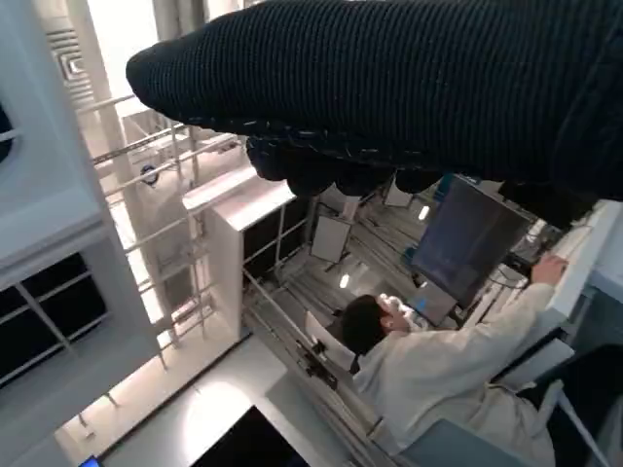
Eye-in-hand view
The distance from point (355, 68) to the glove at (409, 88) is 0.01 m.
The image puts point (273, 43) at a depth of 0.07 m.
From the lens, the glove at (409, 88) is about 0.06 m away.
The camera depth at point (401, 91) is 0.06 m.
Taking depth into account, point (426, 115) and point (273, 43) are 0.03 m apart.
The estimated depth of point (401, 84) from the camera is 0.06 m.
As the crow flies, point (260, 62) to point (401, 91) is 0.03 m.
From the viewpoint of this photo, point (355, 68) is 0.06 m away.
